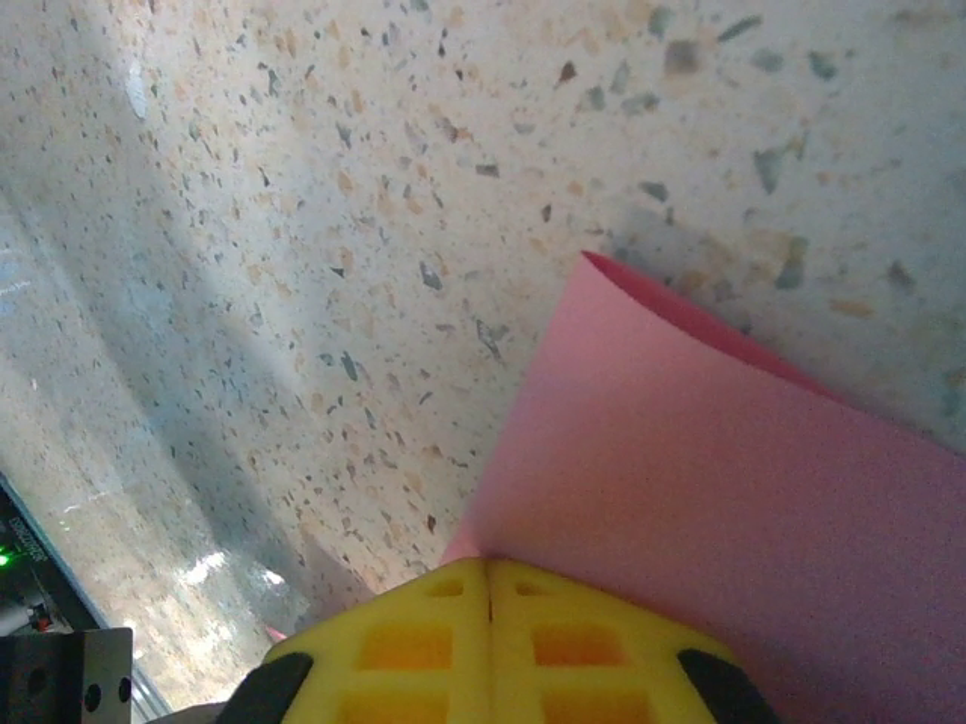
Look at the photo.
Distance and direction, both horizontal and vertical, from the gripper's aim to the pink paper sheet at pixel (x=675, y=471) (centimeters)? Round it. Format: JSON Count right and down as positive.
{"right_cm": 2, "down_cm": -3}

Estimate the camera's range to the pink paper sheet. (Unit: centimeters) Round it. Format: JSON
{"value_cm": 6}

